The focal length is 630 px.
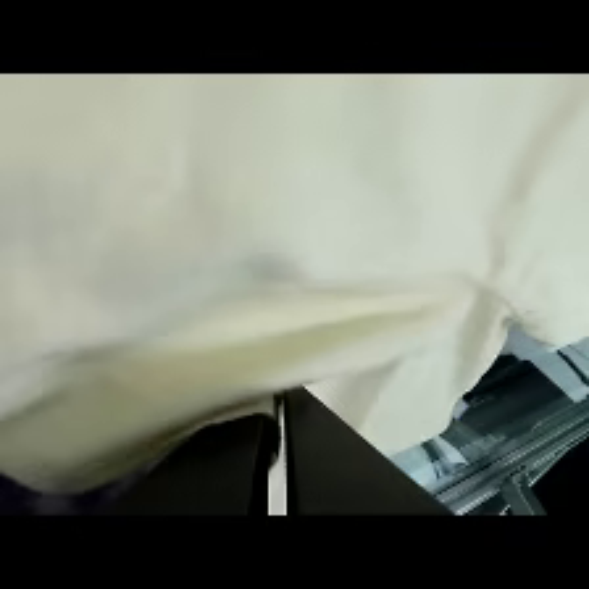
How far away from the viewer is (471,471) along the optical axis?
1.754 ft

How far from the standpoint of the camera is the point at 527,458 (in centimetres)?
58.1

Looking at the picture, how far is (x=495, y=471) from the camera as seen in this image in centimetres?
55.2

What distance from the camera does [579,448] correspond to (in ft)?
2.193

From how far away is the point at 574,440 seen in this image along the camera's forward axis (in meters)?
0.648

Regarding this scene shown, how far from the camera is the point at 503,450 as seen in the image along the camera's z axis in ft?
1.808
